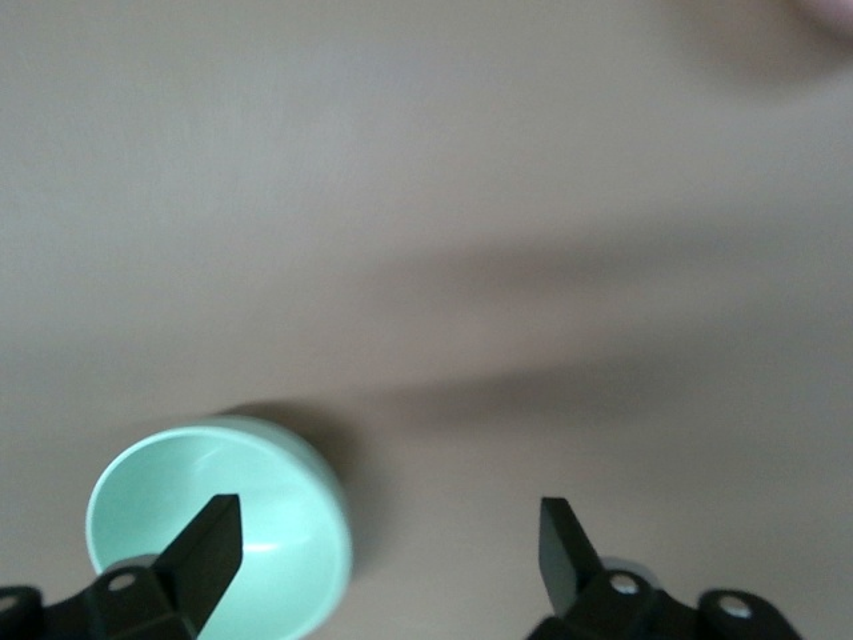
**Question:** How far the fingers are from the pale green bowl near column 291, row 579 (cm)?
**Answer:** Around 17.3 cm, I'd say.

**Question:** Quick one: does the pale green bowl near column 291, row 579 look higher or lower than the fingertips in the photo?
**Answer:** The pale green bowl near column 291, row 579 is lower in the photo.

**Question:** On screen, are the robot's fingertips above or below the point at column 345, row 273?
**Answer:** In the picture, the robot's fingertips are below the point at column 345, row 273.

